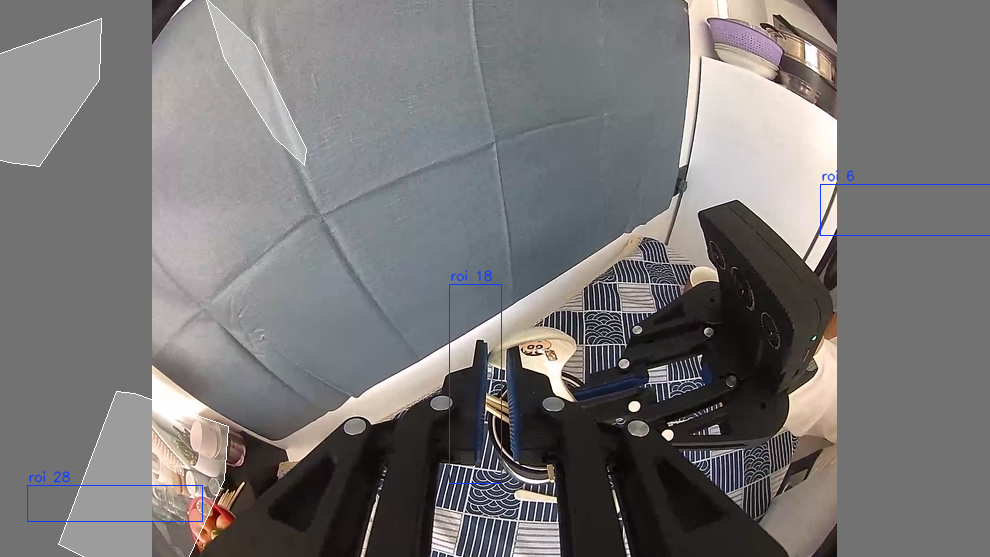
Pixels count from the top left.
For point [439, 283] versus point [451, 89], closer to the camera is point [451, 89].
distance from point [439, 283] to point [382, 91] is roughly 255 mm
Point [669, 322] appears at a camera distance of 162 mm.
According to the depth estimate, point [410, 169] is 262 mm from the camera.
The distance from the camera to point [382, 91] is 199 mm.
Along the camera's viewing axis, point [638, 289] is 518 mm out.
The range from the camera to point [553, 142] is 341 mm.
